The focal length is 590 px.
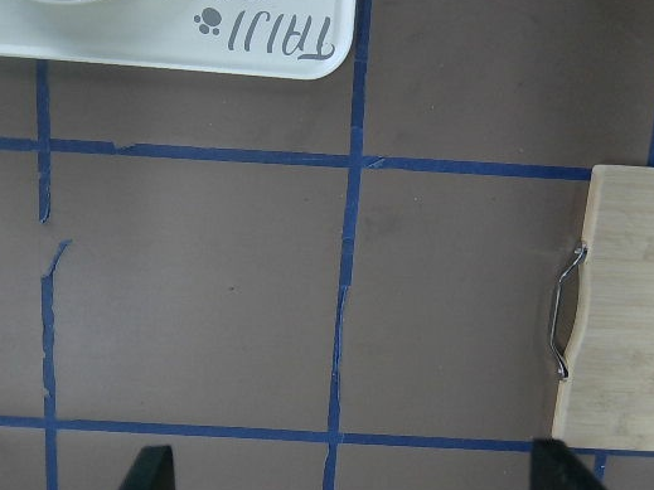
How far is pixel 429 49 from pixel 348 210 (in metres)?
0.138

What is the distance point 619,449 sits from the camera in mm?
504

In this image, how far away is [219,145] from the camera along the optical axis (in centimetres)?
45.7

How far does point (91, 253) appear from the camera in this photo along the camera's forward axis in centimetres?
46.6

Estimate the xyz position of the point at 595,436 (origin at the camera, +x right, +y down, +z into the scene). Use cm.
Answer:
(22.5, 16.1, 50.1)

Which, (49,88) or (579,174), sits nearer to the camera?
(49,88)

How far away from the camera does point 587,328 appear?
48.1 centimetres

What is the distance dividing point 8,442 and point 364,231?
14.09 inches

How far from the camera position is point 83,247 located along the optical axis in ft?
1.525

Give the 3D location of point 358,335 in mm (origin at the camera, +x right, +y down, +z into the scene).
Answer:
(26, 76, 492)

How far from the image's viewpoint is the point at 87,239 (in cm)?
46.4

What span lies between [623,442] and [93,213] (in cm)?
47.7

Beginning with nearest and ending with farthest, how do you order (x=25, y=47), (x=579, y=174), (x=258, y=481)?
(x=25, y=47), (x=579, y=174), (x=258, y=481)

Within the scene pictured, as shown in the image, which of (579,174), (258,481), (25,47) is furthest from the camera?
(258,481)

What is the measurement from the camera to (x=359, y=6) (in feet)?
1.452

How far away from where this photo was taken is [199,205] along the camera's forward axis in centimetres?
46.5

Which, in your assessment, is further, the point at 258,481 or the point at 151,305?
the point at 258,481

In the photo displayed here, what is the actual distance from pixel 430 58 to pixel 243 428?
1.121 feet

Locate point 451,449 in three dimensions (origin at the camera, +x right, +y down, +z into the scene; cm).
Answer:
(10.9, 17.8, 51.6)

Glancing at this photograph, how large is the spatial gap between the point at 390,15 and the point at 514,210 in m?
0.182

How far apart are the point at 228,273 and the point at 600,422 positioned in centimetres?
33.4

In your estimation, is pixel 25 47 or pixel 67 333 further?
pixel 67 333

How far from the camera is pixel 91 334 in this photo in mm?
480
